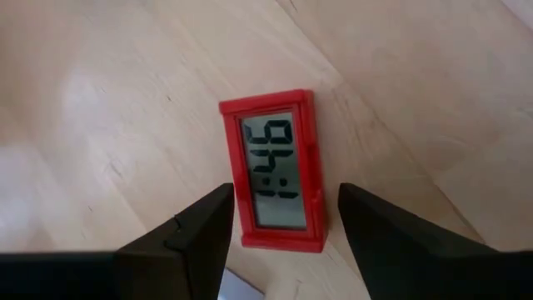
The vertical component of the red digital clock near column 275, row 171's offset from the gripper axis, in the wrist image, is 1 centimeter up.
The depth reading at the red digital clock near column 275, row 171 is 11 centimeters.
